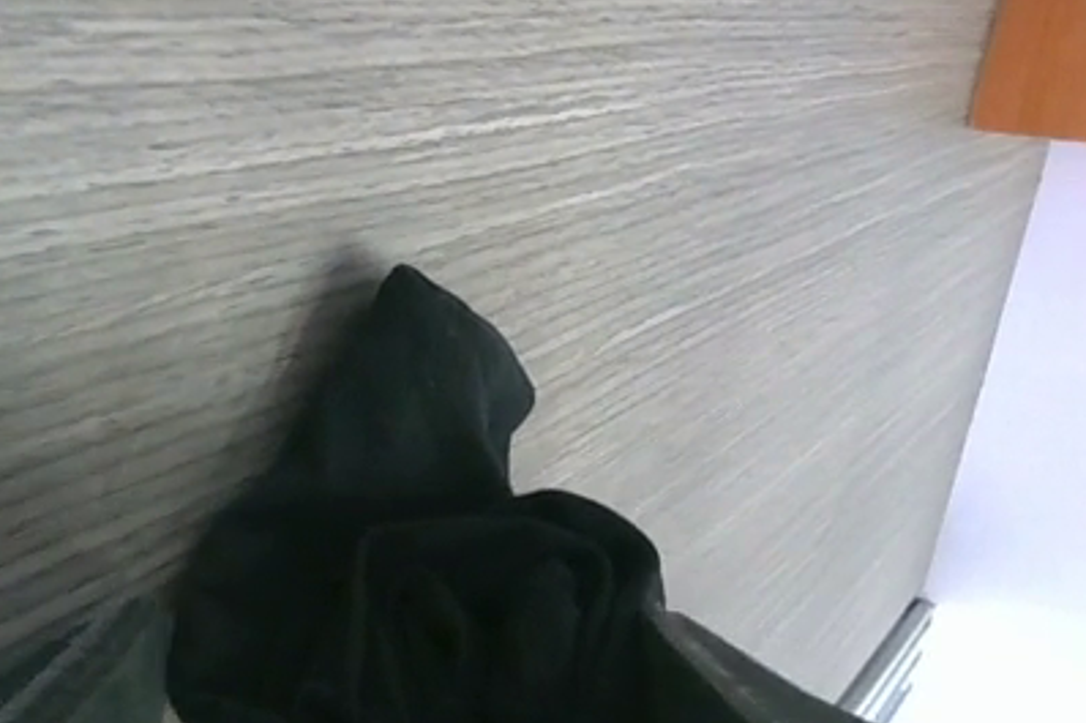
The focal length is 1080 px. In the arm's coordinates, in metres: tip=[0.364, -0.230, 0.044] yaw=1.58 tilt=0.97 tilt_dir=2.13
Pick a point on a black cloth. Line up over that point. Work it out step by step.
Black cloth: at (407, 642)
Where the gripper would land: (396, 622)
Gap right in the image ≈ -0.002 m
Gap up in the image ≈ -0.001 m
Image right, in the arm's axes = (cos(yaw), sin(yaw)) = (cos(1.58), sin(1.58)) = (-0.009, 1.000)
Image up, in the arm's axes = (-sin(yaw), cos(yaw)) = (-1.000, -0.009)
Move = gap right × image right + gap up × image up = -0.002 × (-0.009, 1.000) + (-0.001) × (-1.000, -0.009) = (0.001, -0.002) m
New position = tip + move = (0.364, -0.230) + (0.001, -0.002) = (0.365, -0.232) m
Distance to move = √(0.001² + (-0.002)²) = 0.002 m
Lined up before moving (within 0.02 m)? 0.002 < 0.02, so yes
